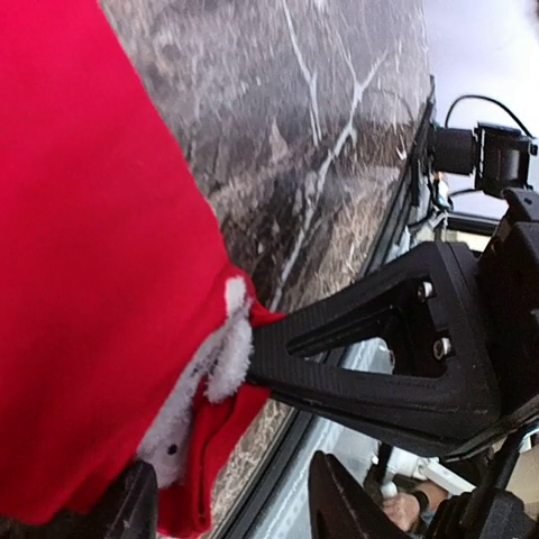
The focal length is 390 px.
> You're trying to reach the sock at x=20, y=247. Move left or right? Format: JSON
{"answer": "left"}
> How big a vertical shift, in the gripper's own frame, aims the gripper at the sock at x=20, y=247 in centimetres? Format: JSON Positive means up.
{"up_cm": 6.4}
